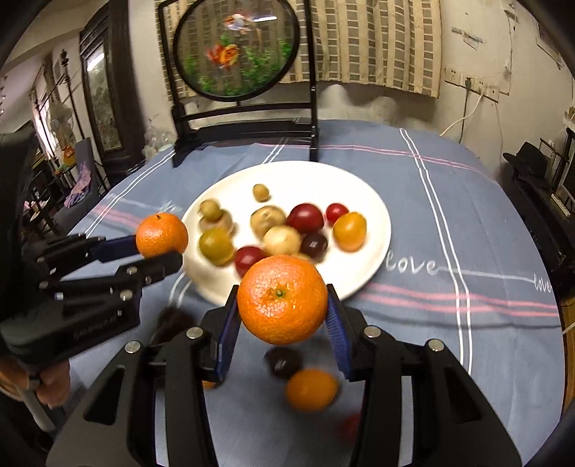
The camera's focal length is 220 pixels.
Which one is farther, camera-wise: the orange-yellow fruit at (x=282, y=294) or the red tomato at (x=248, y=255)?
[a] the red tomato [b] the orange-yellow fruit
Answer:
a
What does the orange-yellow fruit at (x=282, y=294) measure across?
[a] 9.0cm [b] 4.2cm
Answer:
b
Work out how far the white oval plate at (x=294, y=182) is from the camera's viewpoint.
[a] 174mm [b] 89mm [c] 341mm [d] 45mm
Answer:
c
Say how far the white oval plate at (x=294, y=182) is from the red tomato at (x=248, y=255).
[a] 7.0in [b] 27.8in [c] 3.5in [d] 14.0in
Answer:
a
